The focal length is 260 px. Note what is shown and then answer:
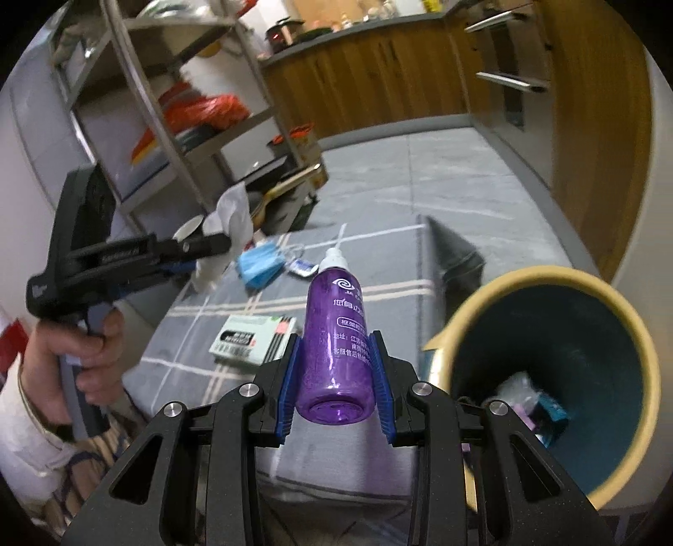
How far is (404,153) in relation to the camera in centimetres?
120.8

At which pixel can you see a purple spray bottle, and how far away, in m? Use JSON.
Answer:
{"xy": [338, 335], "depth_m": 0.107}

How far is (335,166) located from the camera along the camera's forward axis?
1.361 meters

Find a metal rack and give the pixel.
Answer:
(144,95)

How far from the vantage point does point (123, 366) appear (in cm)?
55.1

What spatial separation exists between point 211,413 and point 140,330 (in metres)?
0.817

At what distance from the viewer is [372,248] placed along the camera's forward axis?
0.387m

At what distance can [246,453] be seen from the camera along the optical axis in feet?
0.167

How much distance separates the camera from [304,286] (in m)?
0.384

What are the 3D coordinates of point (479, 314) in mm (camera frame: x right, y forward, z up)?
(138, 223, -36)

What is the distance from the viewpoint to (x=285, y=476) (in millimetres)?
192

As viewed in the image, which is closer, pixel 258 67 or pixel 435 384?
pixel 435 384

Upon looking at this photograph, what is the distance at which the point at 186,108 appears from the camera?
47.6 cm

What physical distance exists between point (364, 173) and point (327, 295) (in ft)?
3.811

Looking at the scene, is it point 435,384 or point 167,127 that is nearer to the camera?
point 435,384

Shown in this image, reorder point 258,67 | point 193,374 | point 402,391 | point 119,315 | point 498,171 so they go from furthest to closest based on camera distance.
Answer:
point 498,171 → point 258,67 → point 193,374 → point 119,315 → point 402,391

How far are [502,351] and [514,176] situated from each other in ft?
2.787

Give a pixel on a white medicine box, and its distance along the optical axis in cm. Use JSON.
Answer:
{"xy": [252, 339], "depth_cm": 31.4}

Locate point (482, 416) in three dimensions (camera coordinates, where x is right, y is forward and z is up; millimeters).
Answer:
(47, 65, -44)

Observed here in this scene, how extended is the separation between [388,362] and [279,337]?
231 mm
